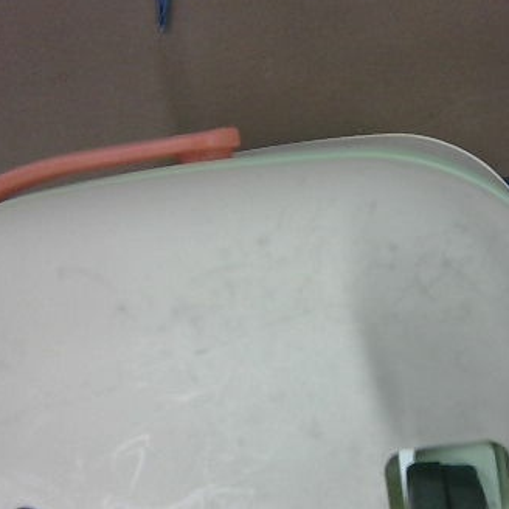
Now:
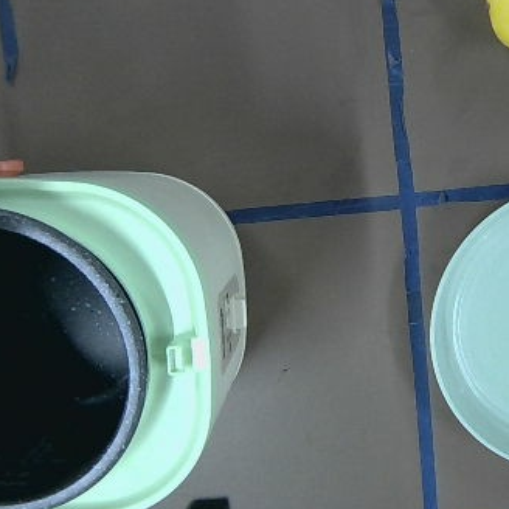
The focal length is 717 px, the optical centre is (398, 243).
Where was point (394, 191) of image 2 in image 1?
out of view
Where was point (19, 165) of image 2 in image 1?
[233, 137]
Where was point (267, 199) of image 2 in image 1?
out of view
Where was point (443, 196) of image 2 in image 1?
out of view
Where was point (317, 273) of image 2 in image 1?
out of view
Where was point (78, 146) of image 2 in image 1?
[269, 109]
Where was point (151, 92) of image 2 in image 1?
[367, 14]
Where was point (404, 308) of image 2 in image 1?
out of view
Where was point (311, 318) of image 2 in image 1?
out of view
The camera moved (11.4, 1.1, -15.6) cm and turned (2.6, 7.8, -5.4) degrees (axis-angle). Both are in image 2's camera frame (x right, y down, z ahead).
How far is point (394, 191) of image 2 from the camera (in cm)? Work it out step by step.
In image 1: out of view, so can't triangulate
Estimated depth ≈ 48.0 cm
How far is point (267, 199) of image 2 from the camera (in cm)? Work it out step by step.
In image 1: out of view, so can't triangulate
Estimated depth ≈ 47.8 cm
